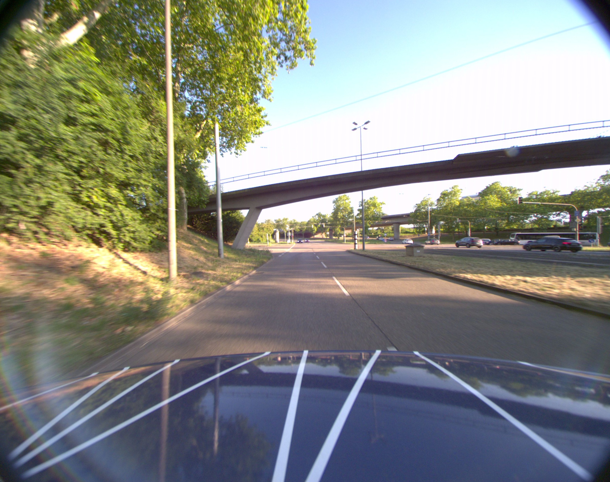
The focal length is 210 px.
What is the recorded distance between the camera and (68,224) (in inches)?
221

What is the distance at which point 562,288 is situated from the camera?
6343 millimetres

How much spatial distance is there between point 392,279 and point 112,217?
10332mm

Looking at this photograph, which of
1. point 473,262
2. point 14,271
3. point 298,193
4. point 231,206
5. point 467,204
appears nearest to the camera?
point 14,271

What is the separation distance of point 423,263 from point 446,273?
402cm

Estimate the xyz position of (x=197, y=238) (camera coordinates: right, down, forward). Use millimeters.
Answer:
(-8346, -366, 16401)

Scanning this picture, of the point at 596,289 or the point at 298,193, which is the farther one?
the point at 298,193

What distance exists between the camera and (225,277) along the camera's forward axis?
9.03 metres

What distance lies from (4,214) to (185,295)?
5.16m

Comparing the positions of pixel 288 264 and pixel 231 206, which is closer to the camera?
pixel 288 264

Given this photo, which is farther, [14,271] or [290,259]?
[290,259]

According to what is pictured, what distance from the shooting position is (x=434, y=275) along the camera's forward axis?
8822 millimetres

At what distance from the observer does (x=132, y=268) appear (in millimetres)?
7226

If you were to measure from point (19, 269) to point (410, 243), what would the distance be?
2440 inches

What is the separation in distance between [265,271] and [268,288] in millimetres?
4152

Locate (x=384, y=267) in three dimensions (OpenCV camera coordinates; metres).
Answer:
(4.50, 1.41, 12.34)

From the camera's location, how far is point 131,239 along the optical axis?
25.1 ft

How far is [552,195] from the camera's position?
61527 mm

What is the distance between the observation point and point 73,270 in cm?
580

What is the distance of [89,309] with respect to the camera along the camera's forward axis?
14.8 feet

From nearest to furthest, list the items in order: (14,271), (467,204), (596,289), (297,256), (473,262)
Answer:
1. (14,271)
2. (596,289)
3. (473,262)
4. (297,256)
5. (467,204)

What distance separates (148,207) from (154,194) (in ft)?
1.89

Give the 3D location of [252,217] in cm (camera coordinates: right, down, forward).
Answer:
(-494, -242, 1983)
